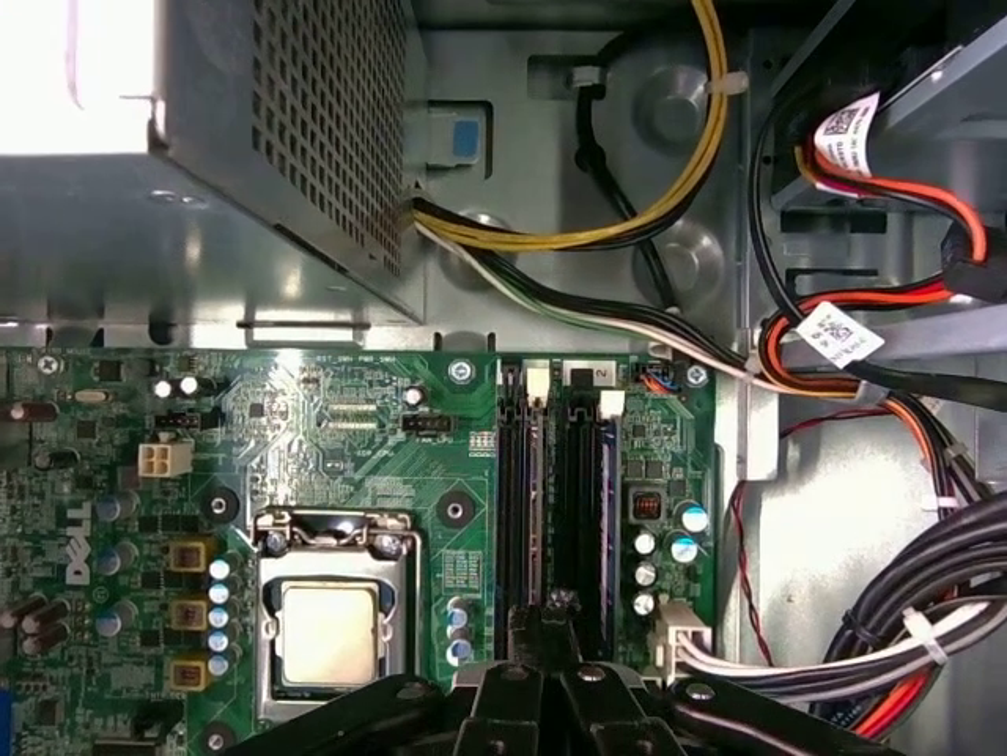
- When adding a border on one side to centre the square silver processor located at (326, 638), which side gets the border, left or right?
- Left.
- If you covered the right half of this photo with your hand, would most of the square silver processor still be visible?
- Yes.
